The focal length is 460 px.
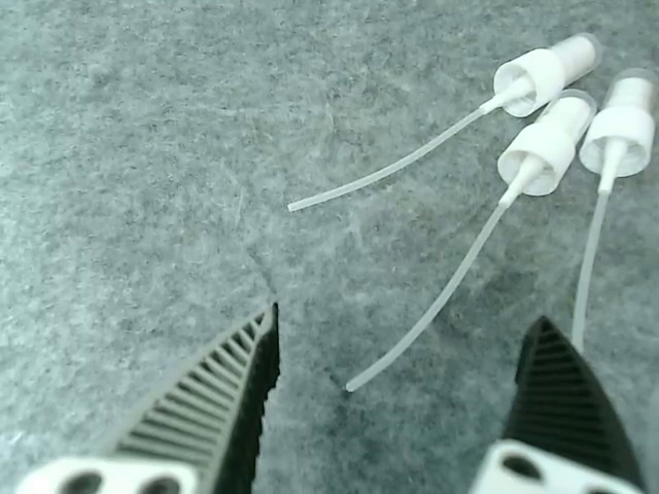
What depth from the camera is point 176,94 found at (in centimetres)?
20.0

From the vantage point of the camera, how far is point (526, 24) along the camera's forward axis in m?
0.203

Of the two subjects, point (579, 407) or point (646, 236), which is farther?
point (646, 236)

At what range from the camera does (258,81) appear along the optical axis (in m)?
0.200

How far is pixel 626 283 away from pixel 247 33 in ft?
0.605

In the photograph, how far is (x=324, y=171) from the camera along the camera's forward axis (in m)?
0.182

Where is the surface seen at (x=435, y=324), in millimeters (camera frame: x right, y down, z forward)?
(37, 25, 160)

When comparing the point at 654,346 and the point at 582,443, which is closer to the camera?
the point at 582,443

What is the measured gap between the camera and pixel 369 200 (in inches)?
6.97

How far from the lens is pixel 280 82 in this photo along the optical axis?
199mm

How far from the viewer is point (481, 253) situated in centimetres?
16.8

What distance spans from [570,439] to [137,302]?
0.141 m

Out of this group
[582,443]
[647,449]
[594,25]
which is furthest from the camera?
[594,25]

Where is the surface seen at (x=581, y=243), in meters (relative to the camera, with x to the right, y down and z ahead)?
(0.091, -0.004, 0.168)

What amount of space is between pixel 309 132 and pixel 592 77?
119mm

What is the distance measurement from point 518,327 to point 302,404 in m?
0.078

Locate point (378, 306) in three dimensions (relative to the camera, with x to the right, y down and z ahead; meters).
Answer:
(0.018, 0.019, 0.163)

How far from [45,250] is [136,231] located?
3.5cm

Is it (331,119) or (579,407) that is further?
(331,119)

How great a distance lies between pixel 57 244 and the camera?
0.179m

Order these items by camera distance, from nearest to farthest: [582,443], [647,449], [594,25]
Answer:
[582,443]
[647,449]
[594,25]

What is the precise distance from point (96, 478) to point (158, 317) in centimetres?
9.7

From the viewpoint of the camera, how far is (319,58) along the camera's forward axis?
20.3cm
